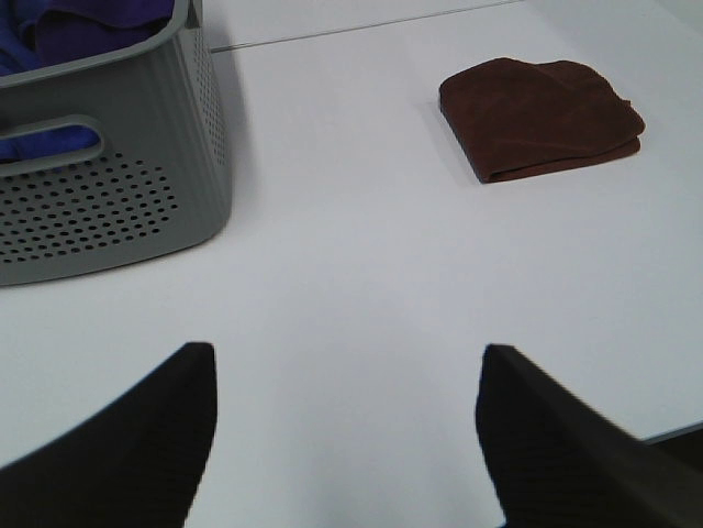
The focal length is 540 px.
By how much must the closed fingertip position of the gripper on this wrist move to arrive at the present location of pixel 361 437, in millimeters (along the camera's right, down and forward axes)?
(8, 100, 243)

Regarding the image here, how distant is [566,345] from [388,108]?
1.038ft

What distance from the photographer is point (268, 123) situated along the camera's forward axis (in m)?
0.585

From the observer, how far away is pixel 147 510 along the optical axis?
0.083m

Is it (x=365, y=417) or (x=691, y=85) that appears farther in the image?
(x=691, y=85)

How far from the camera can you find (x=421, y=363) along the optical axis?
0.397 metres

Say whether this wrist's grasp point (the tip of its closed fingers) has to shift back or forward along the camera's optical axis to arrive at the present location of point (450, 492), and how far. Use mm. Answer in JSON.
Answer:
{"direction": "forward", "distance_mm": 219}

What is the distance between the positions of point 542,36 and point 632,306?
0.392 meters

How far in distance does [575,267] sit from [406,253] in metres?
0.137

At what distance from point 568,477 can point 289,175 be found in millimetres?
471

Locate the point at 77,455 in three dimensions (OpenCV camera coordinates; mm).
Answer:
(-36, 29, 73)

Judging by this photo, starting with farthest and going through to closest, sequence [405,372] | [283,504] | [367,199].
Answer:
[367,199]
[405,372]
[283,504]

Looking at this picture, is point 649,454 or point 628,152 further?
point 628,152

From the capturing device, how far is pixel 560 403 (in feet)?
0.302

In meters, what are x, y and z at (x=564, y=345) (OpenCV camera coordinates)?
(0.158, 0.078, 0.402)

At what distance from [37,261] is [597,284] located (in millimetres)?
443

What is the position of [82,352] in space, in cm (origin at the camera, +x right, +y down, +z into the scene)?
(-20.2, 8.5, 41.5)

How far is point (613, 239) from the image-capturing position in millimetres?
464

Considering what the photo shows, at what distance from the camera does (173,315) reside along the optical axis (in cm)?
43.3

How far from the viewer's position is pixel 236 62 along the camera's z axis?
2.177 feet

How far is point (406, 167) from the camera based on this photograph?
53.2cm

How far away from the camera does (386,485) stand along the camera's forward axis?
344mm

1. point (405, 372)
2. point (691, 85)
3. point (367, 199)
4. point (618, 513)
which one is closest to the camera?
point (618, 513)

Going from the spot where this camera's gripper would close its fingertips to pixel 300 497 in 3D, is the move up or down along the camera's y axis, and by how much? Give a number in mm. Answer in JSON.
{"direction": "down", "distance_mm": 129}

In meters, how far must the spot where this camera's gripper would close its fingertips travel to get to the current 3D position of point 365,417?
0.268

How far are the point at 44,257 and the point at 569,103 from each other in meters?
0.516
